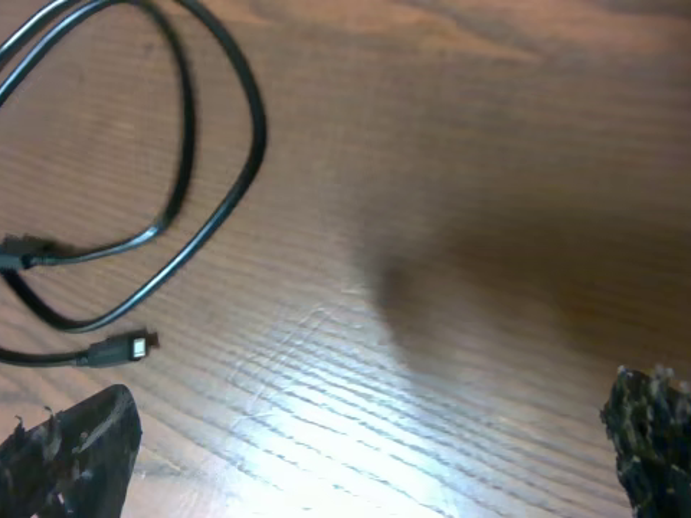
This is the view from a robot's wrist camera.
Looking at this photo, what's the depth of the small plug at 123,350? Approx. 192 millimeters
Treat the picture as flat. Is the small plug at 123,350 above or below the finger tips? Above
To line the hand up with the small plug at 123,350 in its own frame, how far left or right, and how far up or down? Left: 98 millimeters, down: 44 millimeters
